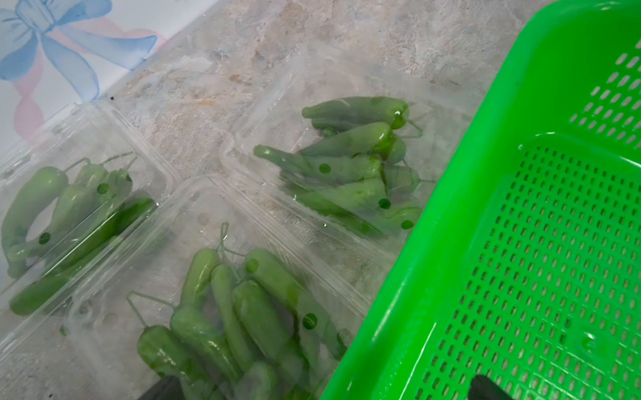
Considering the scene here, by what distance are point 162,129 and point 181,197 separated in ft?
0.284

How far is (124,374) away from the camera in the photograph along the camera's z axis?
0.732ft

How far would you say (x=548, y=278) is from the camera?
8.57 inches

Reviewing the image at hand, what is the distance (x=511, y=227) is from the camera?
233mm

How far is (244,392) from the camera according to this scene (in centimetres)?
19.4

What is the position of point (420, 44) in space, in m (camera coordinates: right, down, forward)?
(0.109, -0.156, 0.331)

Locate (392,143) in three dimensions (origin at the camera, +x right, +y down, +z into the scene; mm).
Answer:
(57, -41, 239)

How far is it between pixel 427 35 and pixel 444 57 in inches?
1.45

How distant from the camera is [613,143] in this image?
0.244 meters

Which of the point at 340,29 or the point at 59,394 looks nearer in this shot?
the point at 59,394

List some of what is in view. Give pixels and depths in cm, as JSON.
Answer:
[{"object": "green basket", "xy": [404, 314], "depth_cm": 13.7}]

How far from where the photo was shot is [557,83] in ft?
0.774

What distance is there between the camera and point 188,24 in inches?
16.38

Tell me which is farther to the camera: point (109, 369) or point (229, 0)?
point (229, 0)

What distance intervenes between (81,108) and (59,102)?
0.025m

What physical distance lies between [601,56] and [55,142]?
20.05 inches

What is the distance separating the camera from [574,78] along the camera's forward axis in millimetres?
231

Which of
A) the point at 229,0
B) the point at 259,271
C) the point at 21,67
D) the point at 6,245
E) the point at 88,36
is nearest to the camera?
the point at 259,271
